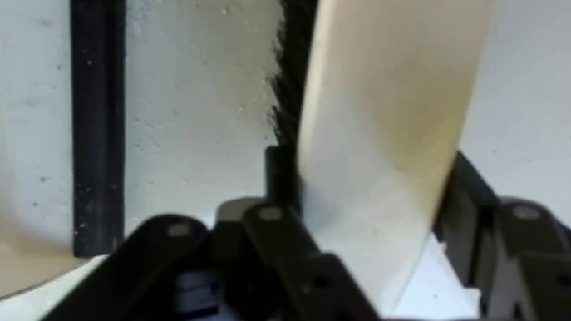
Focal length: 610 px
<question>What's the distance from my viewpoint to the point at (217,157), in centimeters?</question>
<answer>22.7 cm</answer>
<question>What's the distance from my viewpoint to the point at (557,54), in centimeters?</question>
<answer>23.1 cm</answer>
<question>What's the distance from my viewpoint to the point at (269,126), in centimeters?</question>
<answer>22.5 cm</answer>
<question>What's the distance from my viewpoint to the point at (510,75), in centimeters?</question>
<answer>23.1 cm</answer>
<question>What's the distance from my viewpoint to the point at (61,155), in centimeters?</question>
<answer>21.2 cm</answer>
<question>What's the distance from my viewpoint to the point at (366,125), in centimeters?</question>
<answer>14.3 cm</answer>
